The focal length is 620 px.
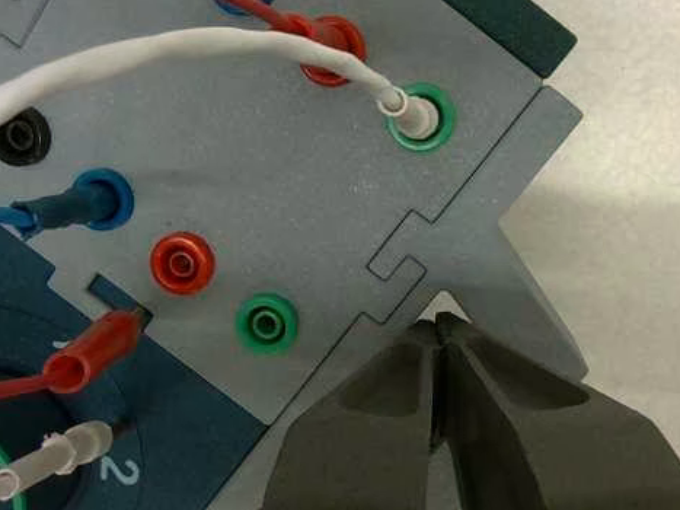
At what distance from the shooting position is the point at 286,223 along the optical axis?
0.446 ft

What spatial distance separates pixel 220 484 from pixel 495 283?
84mm

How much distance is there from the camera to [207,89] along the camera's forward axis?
132 millimetres

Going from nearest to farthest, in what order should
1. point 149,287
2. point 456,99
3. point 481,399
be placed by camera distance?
point 481,399, point 456,99, point 149,287

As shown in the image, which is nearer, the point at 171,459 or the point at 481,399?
the point at 481,399

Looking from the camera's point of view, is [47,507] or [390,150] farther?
[47,507]

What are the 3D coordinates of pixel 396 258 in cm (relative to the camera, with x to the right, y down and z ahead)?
(1.3, 0.1, 13.3)

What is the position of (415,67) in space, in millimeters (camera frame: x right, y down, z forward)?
(15, -37, 122)

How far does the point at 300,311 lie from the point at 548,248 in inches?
2.24

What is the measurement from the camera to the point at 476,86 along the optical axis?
12.0 cm

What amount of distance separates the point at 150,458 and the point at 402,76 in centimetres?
11.0

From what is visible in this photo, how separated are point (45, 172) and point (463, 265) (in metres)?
0.095

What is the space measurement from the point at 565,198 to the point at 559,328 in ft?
0.093

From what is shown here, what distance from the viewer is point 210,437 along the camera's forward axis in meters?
0.154

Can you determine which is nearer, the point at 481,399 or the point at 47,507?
the point at 481,399

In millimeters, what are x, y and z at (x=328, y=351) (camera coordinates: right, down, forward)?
(-2, 22, 142)

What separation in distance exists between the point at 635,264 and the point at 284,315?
7.8 centimetres

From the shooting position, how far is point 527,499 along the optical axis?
7.4 centimetres

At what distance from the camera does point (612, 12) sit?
0.121 metres

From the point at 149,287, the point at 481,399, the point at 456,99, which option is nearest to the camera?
the point at 481,399

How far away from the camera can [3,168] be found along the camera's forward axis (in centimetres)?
14.6

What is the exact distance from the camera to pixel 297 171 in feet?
0.434

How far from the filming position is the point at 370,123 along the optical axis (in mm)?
126
